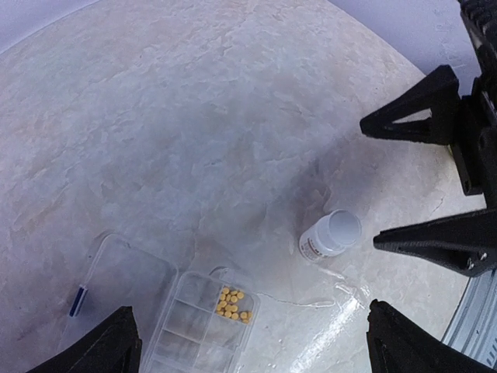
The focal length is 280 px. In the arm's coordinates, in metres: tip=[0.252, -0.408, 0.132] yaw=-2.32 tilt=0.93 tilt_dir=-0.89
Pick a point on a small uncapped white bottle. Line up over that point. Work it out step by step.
Small uncapped white bottle: pixel (331, 235)
Spot straight below the gripper: (223, 317)
Gap right in the image ~ 0.070 m
Gap up in the image ~ 0.055 m
Image right, in the arm's axes = (cos(yaw), sin(yaw)) = (cos(-2.32), sin(-2.32)) = (-0.681, -0.732)
Image up, in the arm's axes = (-sin(yaw), cos(yaw)) = (0.732, -0.681)
Move = gap right * image right + gap up * image up = 0.070 * (-0.681, -0.732) + 0.055 * (0.732, -0.681) = (-0.007, -0.089) m
Target = tip + move = (0.252, -0.408) + (-0.007, -0.089) = (0.245, -0.497) m
Distance to move = sqrt((-0.007)**2 + (-0.089)**2) = 0.089 m
Lined up before the move (within 0.02 m)? 0.089 >= 0.02, so no
